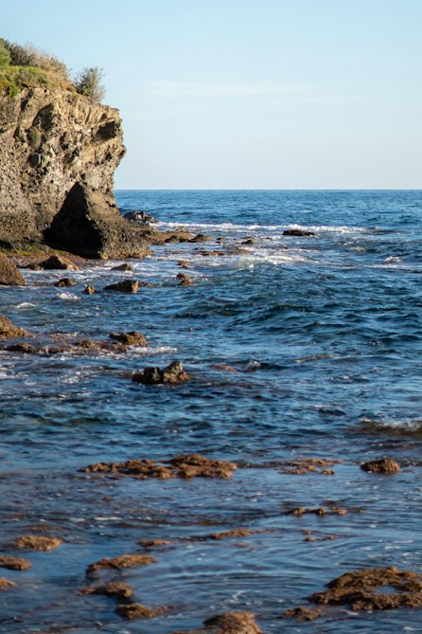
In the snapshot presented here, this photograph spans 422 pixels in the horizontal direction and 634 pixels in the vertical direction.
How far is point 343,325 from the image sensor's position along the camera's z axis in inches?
838

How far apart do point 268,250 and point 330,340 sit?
23555mm

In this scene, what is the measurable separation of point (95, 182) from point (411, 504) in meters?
37.2

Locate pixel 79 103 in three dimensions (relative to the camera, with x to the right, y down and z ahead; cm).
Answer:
(-560, -901, 4200)

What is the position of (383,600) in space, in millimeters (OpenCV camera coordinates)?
(1118, 1824, 7065)

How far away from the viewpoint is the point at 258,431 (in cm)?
1235

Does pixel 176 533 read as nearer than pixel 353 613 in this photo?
No

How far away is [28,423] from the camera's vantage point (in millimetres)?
12057

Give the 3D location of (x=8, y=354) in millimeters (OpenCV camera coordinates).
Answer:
(-3305, 614, 16593)

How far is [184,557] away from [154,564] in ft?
0.90

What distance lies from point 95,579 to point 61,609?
0.60 m

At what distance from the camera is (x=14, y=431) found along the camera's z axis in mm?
11615

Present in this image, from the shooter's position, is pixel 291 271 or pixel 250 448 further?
pixel 291 271

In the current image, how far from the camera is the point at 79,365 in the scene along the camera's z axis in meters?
16.1

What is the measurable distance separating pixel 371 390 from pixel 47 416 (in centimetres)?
510

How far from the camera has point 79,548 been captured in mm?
7892

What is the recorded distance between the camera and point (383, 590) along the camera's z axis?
285 inches

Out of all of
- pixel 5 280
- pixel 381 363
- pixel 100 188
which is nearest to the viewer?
pixel 381 363

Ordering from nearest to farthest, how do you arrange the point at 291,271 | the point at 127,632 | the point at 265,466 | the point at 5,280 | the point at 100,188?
1. the point at 127,632
2. the point at 265,466
3. the point at 5,280
4. the point at 291,271
5. the point at 100,188

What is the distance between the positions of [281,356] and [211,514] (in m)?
9.08

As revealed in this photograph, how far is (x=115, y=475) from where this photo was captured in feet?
33.0

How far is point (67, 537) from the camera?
812 cm

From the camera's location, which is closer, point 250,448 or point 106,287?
point 250,448
